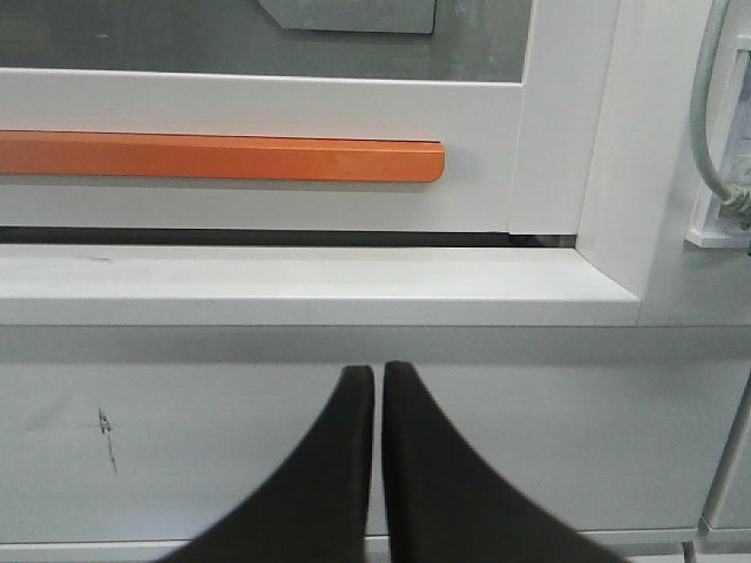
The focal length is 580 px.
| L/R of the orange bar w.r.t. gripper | left |
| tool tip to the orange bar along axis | 27.5 centimeters |
